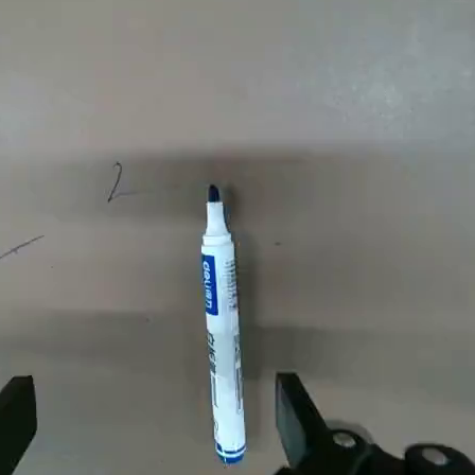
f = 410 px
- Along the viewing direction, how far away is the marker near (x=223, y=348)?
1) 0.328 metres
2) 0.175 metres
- 2
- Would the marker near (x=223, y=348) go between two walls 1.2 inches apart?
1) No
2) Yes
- 2
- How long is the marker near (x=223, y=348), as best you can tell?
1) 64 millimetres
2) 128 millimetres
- 2
